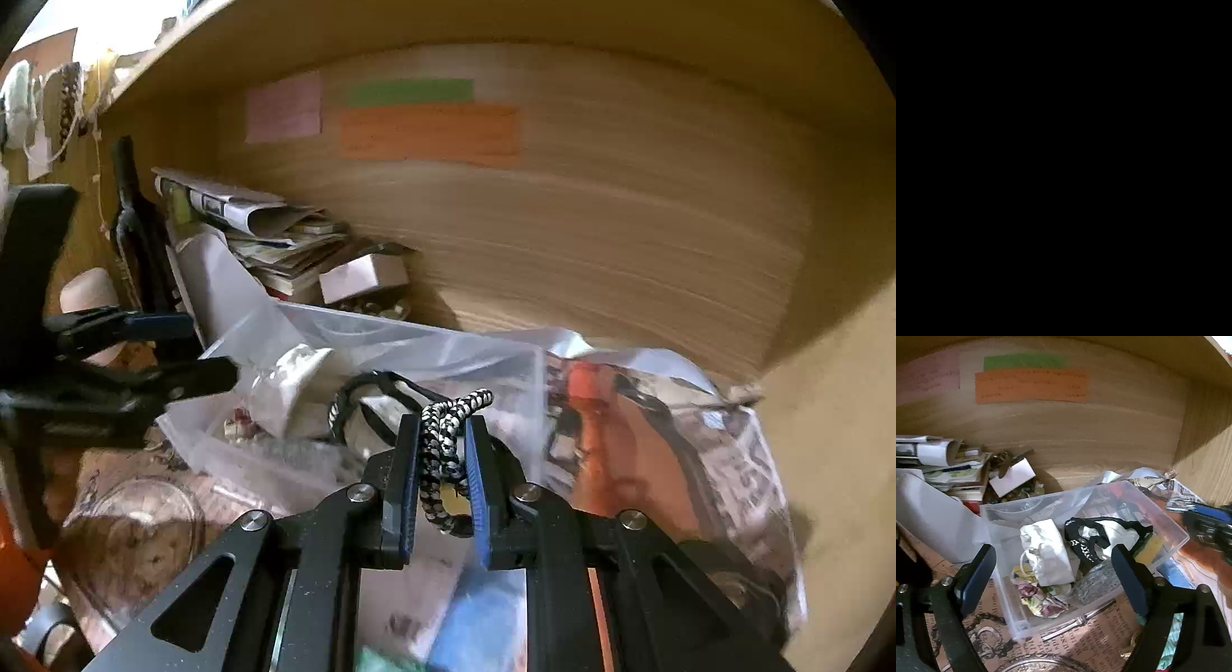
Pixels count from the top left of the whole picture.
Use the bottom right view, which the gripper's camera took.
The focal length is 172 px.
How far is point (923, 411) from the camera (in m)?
0.214
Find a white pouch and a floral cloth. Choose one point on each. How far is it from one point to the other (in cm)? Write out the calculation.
White pouch: pixel (1048, 555), depth ≈ 18.1 cm
Floral cloth: pixel (1043, 600), depth ≈ 16.7 cm
Gap across the image ≈ 5.0 cm
Depth gap = 18.1 − 16.7 = 1.4 cm
Total distance = √(gap across the image² + depth gap²) = √(5.0² + 1.4²) = 5.2 cm
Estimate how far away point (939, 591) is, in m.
0.061
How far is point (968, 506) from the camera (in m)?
0.238
